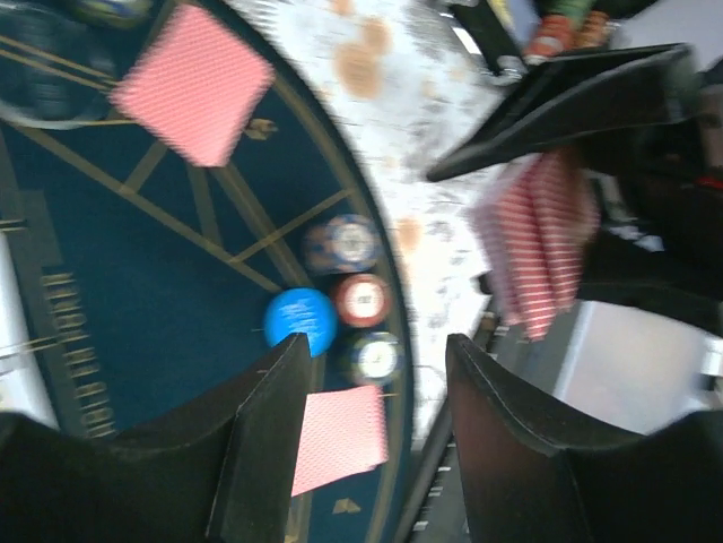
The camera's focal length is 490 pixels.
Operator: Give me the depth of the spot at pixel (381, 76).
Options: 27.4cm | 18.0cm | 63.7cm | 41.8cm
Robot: 41.8cm
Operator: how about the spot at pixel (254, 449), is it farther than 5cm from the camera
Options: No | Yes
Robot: Yes
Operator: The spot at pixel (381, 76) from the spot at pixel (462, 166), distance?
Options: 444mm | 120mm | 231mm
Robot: 231mm
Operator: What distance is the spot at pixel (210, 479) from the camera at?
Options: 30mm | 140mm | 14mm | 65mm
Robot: 65mm
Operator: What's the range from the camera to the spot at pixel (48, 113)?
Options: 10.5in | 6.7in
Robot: 10.5in
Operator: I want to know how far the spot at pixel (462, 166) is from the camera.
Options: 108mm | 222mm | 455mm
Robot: 222mm
